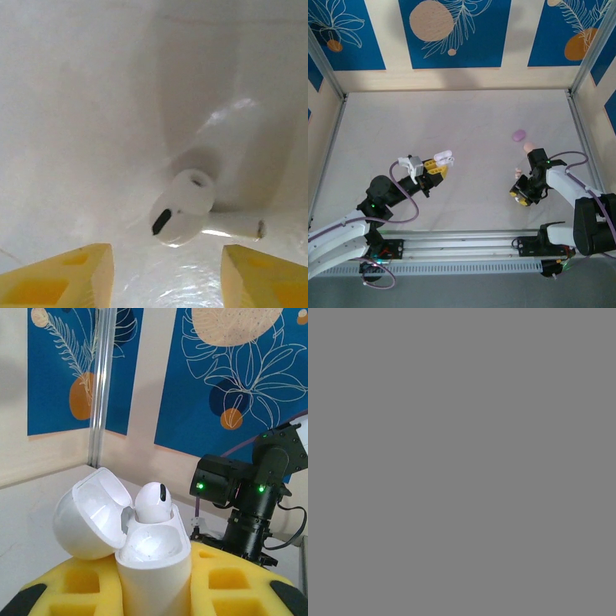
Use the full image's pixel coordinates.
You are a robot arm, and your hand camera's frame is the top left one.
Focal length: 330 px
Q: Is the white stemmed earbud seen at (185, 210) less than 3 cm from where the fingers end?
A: yes
